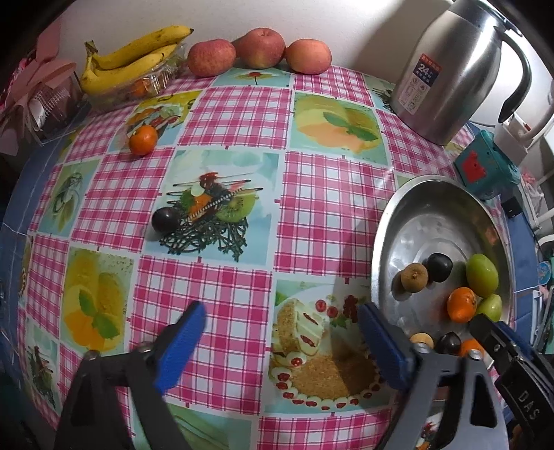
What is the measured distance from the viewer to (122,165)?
0.193 meters

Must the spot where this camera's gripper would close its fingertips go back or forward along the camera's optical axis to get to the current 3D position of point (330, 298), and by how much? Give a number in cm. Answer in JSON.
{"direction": "forward", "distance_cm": 3.4}

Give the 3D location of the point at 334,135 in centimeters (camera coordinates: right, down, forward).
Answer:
(6.1, -12.3, 21.5)

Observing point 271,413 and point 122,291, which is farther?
point 122,291

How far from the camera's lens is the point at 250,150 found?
0.666 feet

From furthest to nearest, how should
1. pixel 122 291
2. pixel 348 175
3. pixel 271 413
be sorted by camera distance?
1. pixel 348 175
2. pixel 122 291
3. pixel 271 413

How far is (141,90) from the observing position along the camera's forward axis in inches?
8.48

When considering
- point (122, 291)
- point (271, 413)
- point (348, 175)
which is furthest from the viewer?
point (348, 175)

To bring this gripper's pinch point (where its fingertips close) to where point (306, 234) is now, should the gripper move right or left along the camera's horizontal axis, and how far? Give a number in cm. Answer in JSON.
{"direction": "right", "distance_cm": 2.2}

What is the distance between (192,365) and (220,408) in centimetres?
4.4

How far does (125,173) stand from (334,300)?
0.261 meters

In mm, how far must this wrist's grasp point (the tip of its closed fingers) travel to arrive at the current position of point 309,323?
46

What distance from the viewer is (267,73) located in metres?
0.257

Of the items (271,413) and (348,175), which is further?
(348,175)

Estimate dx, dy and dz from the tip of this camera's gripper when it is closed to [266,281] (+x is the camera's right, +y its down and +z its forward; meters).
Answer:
(-0.011, -0.005, 0.036)

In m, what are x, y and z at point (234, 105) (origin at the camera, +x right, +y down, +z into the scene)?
(-0.058, -0.173, 0.221)

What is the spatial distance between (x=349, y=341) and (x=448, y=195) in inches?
7.53

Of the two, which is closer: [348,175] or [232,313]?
[232,313]

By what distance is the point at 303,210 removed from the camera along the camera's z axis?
18.5cm

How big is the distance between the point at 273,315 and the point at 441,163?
0.979ft

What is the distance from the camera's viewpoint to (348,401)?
0.454 feet

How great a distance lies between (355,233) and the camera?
0.183m

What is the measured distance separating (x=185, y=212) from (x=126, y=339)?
0.133 metres

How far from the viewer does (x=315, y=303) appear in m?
0.163

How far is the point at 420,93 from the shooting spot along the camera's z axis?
0.613 feet

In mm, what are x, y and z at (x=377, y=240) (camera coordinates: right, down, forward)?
(72, -3, 147)

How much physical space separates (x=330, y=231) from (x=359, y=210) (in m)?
0.038
